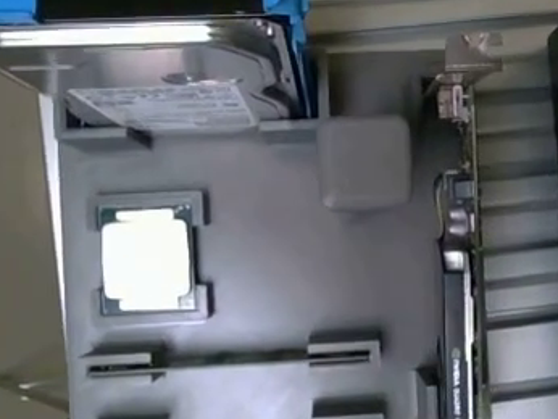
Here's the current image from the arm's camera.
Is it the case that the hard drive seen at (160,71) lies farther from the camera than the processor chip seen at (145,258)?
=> no
